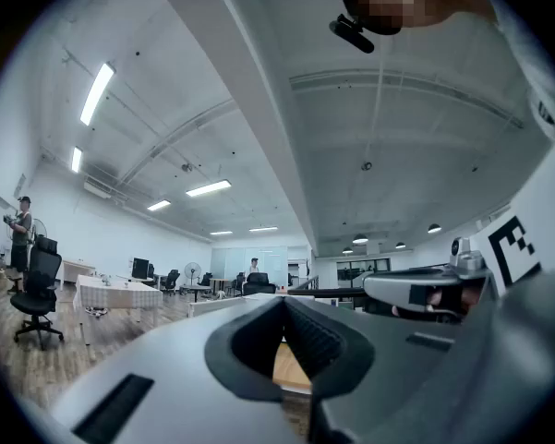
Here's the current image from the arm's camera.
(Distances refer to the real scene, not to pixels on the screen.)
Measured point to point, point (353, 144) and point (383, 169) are 0.87 m apart.
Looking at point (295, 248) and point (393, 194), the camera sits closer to point (393, 194).
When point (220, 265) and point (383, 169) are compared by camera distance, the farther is point (220, 265).
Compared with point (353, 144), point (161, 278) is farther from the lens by 1.88 m.
